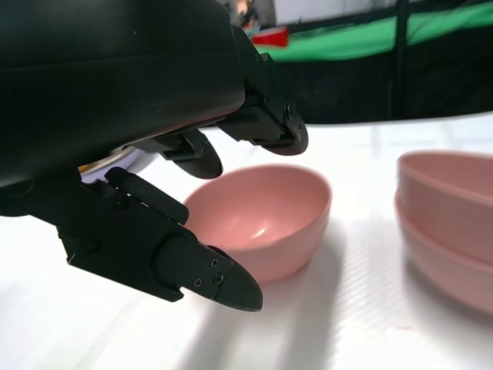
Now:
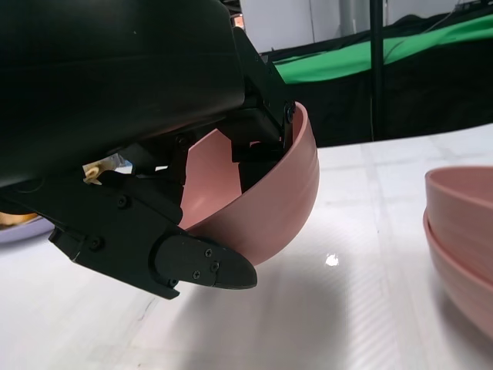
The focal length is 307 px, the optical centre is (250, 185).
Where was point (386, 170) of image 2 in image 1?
[392, 151]
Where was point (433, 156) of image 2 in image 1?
[438, 140]
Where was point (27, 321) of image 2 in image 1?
hidden
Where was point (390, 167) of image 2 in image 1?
[396, 148]
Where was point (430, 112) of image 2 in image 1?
[450, 94]
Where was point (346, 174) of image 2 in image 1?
[355, 152]
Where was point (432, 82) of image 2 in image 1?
[455, 64]
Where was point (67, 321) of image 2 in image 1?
hidden
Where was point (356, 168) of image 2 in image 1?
[365, 147]
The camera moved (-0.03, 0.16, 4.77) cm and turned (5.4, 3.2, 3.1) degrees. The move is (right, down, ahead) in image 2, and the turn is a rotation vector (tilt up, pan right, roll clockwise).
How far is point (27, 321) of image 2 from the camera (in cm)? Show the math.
Same point in image 1: hidden, so can't triangulate
Depth by eye: about 24.2 cm
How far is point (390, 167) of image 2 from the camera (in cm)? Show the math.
Same point in image 1: (396, 148)
Lens distortion: small
With the camera's turn undone = (396, 148) rotated by (-5.4, -3.2, -3.1) degrees = (373, 171)
Parallax in x = 373 - 390 = -17 px
Pixels from centre = 373 - 250 = 123 px
Depth = (focal length * move right - pixels from centre * move ahead) / parallax = (307 * (-0.03) - 123 * 4.77) / (-17) = (-9.21 - 586.71) / (-17) = -595.92 / (-17) = 35.1 cm
